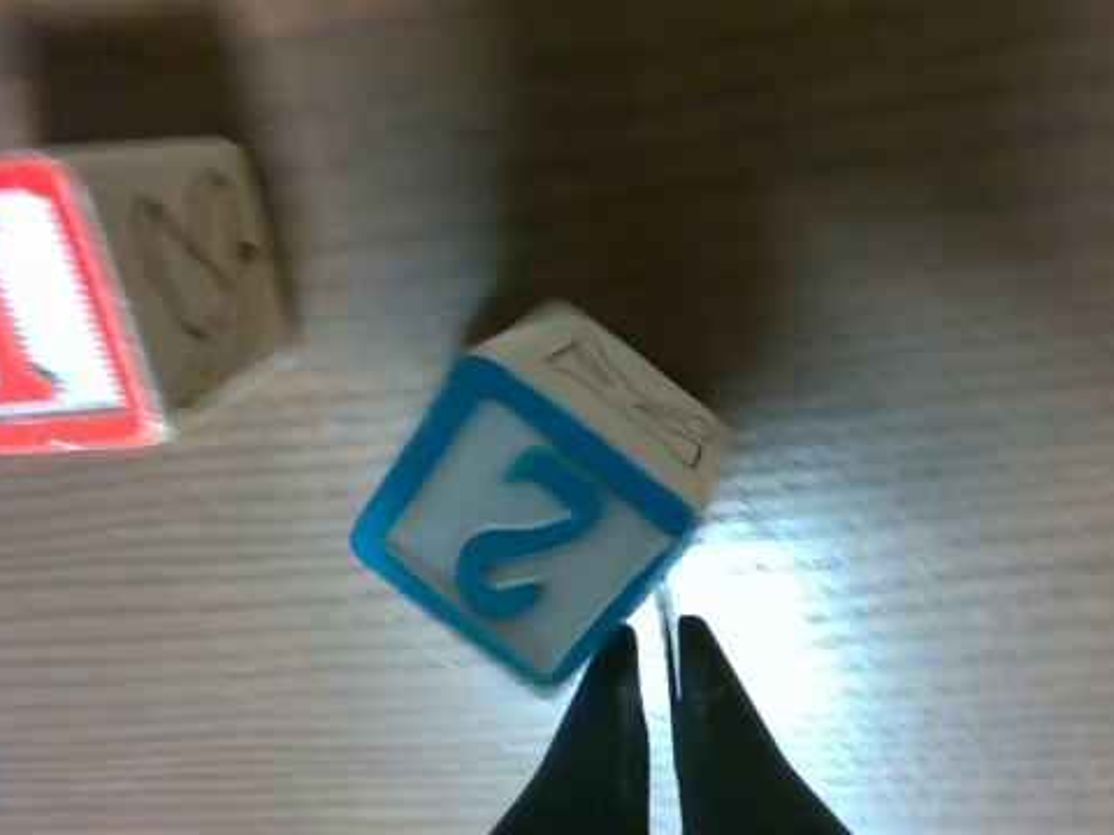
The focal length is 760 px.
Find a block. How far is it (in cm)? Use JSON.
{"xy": [539, 502], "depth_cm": 7.5}
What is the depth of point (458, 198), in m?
0.10
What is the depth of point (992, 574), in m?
0.11
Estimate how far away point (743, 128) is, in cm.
9.2
